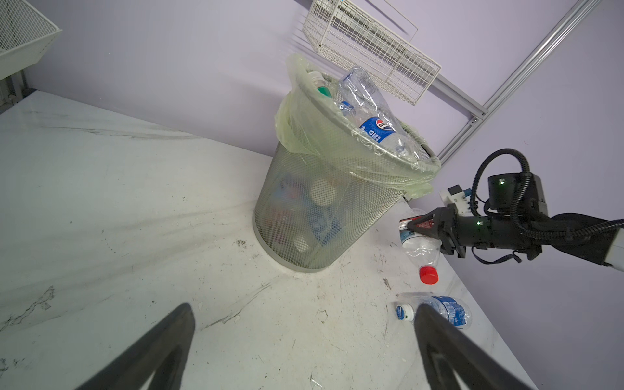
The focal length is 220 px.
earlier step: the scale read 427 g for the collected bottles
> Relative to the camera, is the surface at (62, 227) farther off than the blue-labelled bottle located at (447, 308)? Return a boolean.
false
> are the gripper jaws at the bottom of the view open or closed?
the gripper is open.
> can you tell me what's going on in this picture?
a mesh bin with a greenish liner and plastic bottles in it stands on a white marbled surface, while a black robot hand on the right holds a bottle with a red cap and another bottle lies nearby.
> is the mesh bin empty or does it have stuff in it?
full of plastic bottles
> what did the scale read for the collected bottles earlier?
427 g
